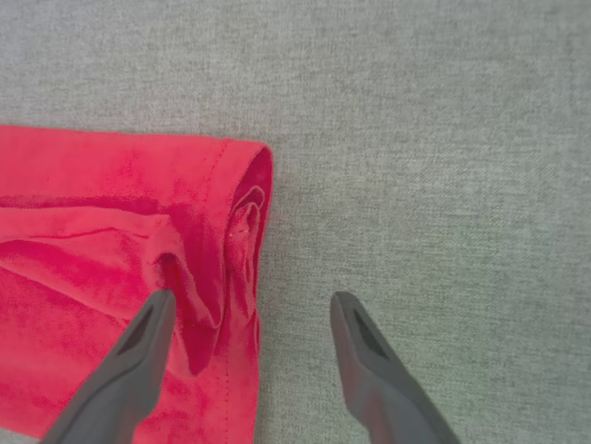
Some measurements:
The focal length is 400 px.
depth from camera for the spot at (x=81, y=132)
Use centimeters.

15.9 cm

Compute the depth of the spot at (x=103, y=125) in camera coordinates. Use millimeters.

164 mm

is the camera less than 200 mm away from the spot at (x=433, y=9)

Yes

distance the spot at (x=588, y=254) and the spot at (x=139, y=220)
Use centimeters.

14.5 cm

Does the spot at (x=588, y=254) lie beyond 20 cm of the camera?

No

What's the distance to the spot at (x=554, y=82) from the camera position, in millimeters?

142 mm

